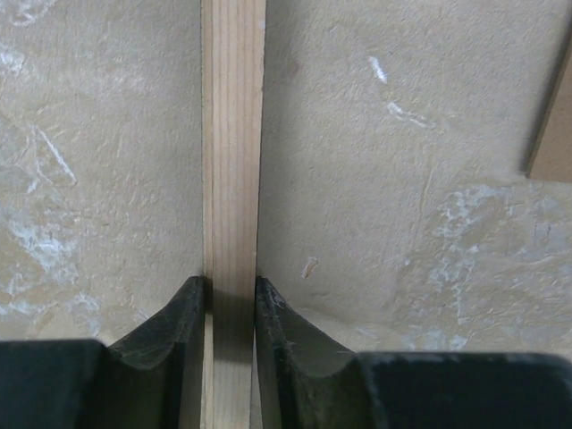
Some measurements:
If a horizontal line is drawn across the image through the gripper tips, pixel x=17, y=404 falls below it.
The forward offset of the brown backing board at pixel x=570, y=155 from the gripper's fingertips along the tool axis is 1.8 centimetres.
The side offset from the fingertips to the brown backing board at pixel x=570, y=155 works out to 11.1 centimetres right.
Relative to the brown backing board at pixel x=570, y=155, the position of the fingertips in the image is lower.
